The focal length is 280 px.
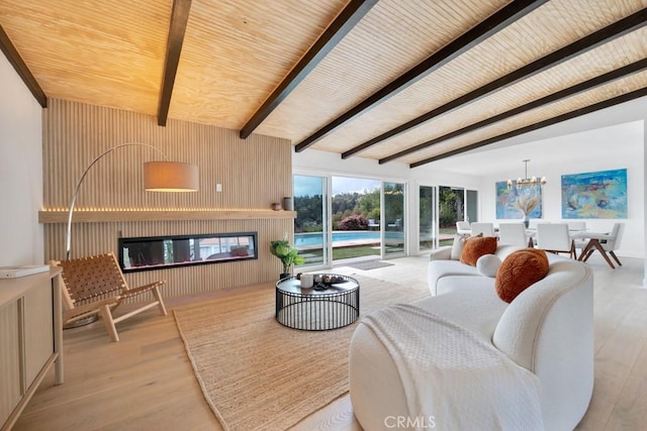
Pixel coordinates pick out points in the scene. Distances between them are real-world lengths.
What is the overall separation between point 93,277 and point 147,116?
2.23m

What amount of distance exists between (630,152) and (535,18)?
6.63m

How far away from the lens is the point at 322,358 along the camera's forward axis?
223 centimetres

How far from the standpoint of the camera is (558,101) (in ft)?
12.9

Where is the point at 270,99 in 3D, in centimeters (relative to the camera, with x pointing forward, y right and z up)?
(362, -69, 151)

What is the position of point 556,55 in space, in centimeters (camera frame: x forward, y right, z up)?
(294, 246, 170)

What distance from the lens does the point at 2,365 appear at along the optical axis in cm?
126

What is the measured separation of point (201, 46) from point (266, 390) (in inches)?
117

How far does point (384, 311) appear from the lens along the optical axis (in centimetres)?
174

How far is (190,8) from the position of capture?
217 centimetres

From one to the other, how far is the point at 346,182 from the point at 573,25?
14.3ft

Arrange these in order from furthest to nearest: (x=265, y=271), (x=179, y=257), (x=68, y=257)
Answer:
1. (x=265, y=271)
2. (x=179, y=257)
3. (x=68, y=257)

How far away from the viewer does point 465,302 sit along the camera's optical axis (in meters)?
2.09

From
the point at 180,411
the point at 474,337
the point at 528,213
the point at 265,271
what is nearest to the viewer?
the point at 474,337

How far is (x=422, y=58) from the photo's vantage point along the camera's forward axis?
3.01m

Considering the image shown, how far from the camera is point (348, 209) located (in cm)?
658

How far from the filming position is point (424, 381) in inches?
44.7

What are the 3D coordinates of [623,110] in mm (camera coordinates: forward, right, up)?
(4090, 4407, 1546)

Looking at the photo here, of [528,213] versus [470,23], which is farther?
[528,213]

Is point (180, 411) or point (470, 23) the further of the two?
point (470, 23)

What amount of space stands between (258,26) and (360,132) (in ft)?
9.71

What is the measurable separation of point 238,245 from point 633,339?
4730 mm

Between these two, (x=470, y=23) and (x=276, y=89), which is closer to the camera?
(x=470, y=23)
